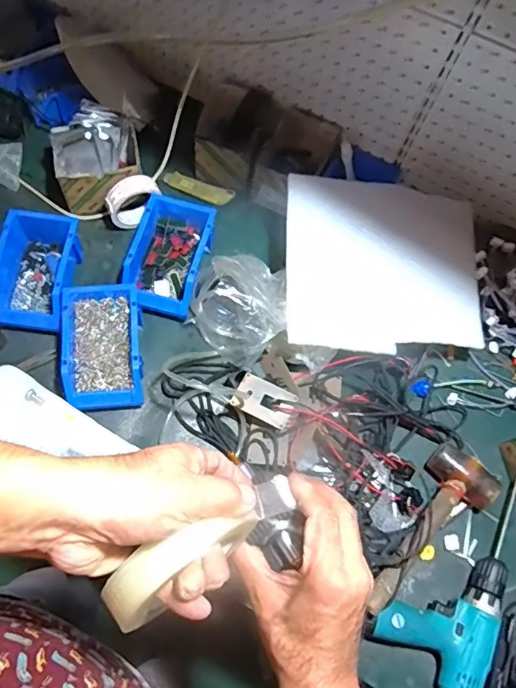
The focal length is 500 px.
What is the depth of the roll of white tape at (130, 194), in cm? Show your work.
Edges: (149, 176), (115, 226)
Real size ≈ 10.3 cm
Size in pixels = √((149 − 115)² + (226 − 176)²) = 60 px
Depth = focal length × real size / size in pixels = 500 × 10.3 / 60 = 85.8 cm
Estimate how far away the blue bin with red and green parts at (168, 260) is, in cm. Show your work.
Edges: (185, 200), (147, 311)
Real size ≈ 19.4 cm
Size in pixels = √((185 − 147)² + (311 − 200)²) = 117 px
Depth = focal length × real size / size in pixels = 500 × 19.4 / 117 = 82.9 cm
